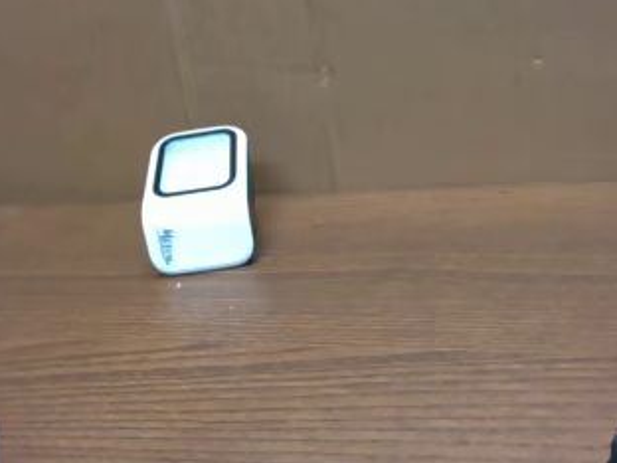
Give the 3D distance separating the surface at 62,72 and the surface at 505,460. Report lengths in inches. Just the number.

23.2

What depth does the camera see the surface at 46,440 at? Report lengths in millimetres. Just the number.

384

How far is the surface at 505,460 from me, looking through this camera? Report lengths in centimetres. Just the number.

32.1

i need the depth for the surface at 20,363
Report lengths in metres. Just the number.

0.462

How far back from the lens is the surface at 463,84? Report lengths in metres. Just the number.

0.575

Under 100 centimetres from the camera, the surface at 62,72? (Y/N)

Y

